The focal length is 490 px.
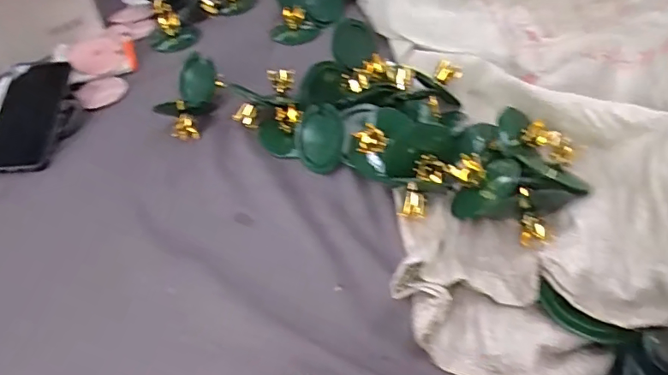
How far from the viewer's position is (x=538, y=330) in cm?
37.3

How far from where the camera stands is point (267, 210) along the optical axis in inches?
20.55

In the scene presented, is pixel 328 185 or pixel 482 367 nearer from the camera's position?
pixel 482 367

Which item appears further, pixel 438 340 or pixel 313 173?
pixel 313 173

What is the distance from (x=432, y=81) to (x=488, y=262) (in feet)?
0.754

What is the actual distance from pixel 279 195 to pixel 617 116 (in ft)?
1.144

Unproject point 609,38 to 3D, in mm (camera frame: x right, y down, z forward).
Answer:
(325, -175, 576)

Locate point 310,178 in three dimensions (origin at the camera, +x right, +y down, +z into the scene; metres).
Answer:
(-0.026, -0.010, 0.548)

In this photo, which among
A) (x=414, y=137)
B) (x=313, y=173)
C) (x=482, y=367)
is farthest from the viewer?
(x=313, y=173)

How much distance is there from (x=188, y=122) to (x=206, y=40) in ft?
0.848

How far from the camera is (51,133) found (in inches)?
24.39

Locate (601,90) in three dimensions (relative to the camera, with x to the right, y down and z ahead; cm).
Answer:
(29.8, -10.8, 54.3)

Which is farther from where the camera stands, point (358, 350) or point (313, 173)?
point (313, 173)

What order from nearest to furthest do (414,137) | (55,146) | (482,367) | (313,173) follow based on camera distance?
(482,367) < (414,137) < (313,173) < (55,146)

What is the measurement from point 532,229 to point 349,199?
0.603 feet

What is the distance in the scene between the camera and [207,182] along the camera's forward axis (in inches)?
21.33

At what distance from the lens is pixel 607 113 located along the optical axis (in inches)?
18.87

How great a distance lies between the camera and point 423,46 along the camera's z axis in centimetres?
66.1

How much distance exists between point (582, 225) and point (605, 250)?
0.030m

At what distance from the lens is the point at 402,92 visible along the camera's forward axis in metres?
0.549

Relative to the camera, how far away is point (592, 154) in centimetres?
49.5

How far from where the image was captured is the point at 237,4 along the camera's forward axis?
32.97 inches

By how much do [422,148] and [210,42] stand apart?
0.457 metres
